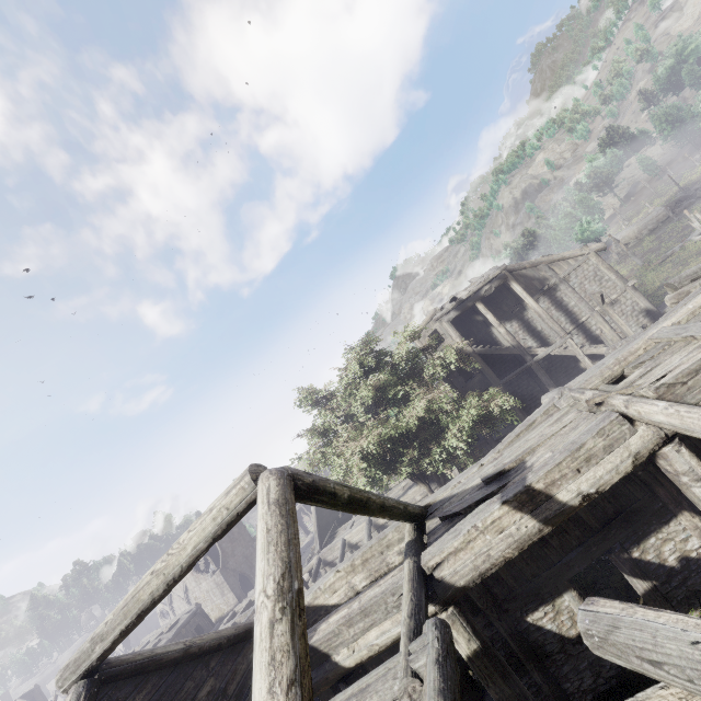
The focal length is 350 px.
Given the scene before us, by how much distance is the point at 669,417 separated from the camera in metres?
4.92

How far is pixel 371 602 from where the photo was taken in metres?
6.55

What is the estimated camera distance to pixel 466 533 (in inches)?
246

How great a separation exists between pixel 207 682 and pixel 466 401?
467 inches

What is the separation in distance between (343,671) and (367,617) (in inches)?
44.7

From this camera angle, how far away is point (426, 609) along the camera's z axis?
18.4 ft

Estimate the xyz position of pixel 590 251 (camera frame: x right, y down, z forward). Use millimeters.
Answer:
(14673, -6050, 21391)

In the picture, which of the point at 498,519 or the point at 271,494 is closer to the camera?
the point at 271,494

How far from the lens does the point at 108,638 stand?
5.27 metres

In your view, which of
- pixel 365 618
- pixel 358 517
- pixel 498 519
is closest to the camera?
pixel 498 519

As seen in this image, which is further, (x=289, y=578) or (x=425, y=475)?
(x=425, y=475)

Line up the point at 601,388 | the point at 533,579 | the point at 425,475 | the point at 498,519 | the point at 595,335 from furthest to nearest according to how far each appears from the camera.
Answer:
the point at 595,335, the point at 425,475, the point at 533,579, the point at 601,388, the point at 498,519

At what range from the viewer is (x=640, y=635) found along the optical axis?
257 cm

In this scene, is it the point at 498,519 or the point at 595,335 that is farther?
the point at 595,335

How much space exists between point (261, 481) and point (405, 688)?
3038mm

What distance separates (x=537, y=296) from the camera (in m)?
22.6

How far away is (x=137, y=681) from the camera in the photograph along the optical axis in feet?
19.6

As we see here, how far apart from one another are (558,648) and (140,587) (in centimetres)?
943

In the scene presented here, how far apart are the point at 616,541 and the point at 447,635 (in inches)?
239

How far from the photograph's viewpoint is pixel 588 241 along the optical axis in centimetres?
6431

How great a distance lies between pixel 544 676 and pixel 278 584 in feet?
30.3

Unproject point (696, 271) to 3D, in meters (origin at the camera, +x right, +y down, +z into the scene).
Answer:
(9.40, -2.16, 9.54)

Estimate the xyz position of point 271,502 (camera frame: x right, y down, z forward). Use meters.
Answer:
(-0.94, 1.80, 4.16)
